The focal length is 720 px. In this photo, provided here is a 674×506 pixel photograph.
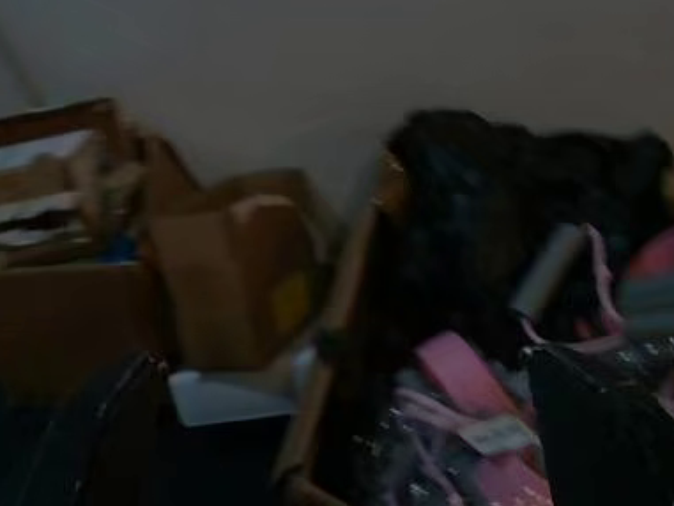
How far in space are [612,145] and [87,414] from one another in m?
0.755

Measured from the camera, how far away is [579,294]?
2.142 ft

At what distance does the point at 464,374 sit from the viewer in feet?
1.995

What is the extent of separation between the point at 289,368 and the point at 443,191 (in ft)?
0.996

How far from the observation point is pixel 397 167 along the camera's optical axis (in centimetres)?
76.2

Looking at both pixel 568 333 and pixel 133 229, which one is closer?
pixel 568 333

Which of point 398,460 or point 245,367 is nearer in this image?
point 398,460

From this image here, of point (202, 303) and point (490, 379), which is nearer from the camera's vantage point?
point (490, 379)

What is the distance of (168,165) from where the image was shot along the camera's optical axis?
3.091ft

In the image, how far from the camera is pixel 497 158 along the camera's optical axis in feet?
2.350

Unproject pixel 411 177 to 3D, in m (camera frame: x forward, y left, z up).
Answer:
(0.744, -0.075, 0.076)

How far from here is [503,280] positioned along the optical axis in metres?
0.678

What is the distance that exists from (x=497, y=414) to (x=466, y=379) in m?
0.038

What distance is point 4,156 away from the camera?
2.876ft

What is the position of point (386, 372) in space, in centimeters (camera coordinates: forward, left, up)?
(65.0, -4.4, -10.7)

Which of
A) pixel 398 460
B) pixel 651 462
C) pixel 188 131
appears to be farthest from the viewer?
pixel 188 131

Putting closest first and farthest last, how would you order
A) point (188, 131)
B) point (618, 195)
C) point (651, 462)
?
point (651, 462) → point (618, 195) → point (188, 131)

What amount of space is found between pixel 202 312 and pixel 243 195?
0.153m

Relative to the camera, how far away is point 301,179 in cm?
95.5

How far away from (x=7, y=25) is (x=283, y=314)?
0.547 metres

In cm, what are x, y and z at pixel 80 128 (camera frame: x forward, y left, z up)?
(91.1, 32.7, 15.9)

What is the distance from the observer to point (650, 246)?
26.28 inches

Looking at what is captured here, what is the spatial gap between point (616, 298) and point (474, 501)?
0.225 metres
